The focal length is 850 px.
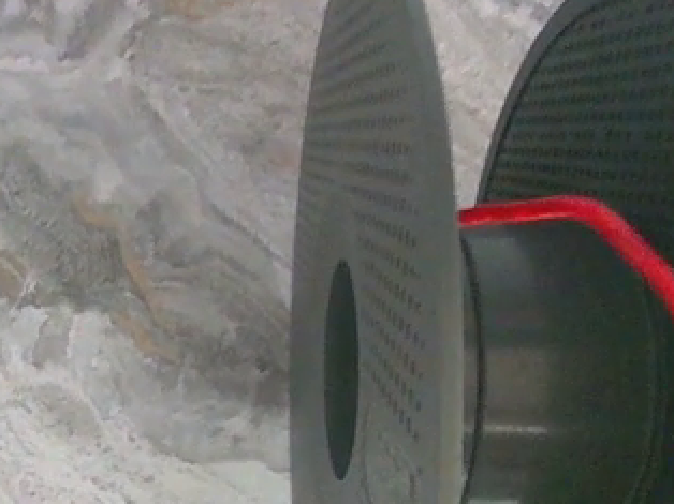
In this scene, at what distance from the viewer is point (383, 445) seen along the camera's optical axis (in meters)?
0.16

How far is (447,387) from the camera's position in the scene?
0.13m

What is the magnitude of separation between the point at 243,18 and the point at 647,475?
0.23m

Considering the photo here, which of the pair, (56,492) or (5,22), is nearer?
(56,492)

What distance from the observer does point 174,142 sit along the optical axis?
319mm

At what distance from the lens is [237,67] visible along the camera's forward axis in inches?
12.91

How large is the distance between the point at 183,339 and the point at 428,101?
18.7 centimetres

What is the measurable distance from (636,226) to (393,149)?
2.36 inches

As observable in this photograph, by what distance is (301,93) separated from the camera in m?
0.33

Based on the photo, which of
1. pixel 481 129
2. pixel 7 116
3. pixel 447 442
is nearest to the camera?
pixel 447 442

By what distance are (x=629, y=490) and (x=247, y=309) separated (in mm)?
165

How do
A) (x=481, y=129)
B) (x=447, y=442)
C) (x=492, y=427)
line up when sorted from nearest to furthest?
(x=447, y=442) → (x=492, y=427) → (x=481, y=129)

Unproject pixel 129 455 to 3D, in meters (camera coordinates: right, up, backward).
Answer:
(-0.075, -0.074, -0.296)

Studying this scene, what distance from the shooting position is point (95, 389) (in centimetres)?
29.8

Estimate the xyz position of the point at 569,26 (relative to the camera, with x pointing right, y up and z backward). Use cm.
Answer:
(5.7, 5.5, -21.6)

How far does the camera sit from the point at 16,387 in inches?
11.57

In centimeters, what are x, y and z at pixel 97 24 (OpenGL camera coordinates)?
(-9.2, 8.7, -32.3)

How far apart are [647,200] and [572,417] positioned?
0.05 metres

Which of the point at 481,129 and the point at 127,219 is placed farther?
the point at 481,129

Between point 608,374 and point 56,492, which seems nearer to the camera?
point 608,374

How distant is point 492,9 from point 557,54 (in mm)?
136

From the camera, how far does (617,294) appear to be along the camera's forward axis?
18.4cm

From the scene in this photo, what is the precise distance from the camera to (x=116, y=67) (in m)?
0.32
